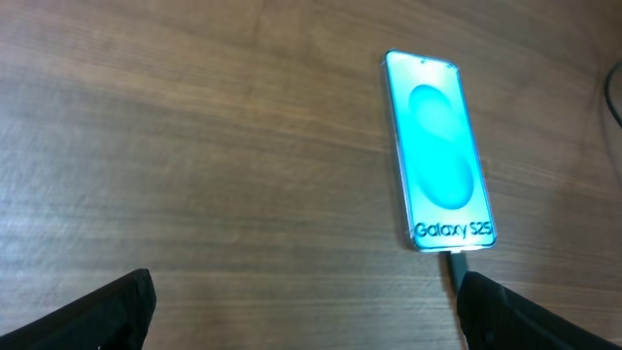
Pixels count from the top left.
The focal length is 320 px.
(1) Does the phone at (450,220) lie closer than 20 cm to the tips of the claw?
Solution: yes
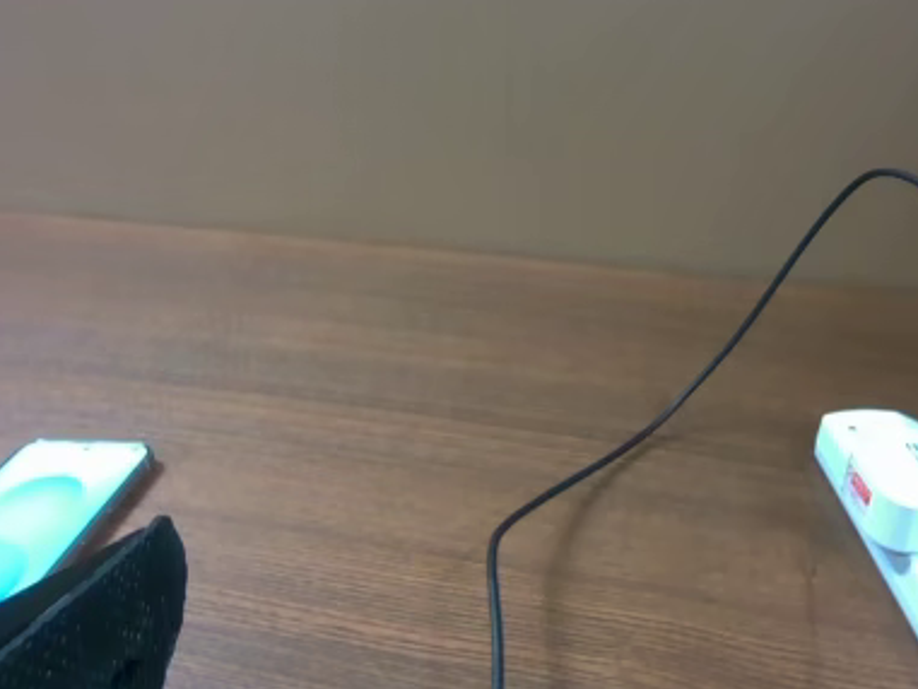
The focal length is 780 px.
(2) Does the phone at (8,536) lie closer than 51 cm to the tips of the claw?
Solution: yes
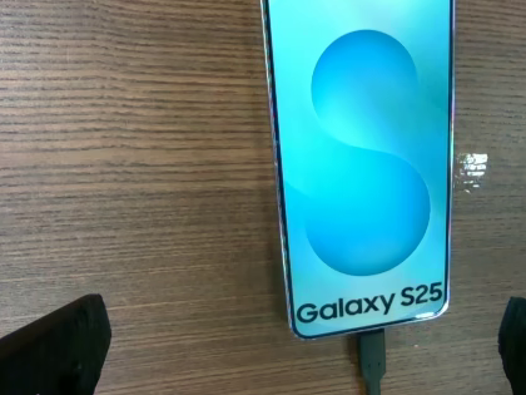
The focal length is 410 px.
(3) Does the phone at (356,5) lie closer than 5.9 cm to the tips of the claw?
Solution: no
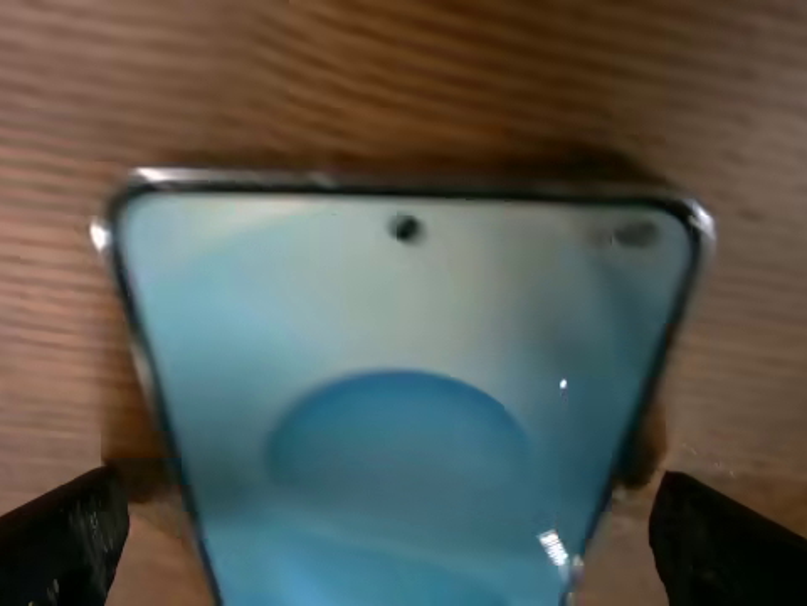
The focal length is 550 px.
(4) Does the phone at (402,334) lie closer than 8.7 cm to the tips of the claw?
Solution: yes
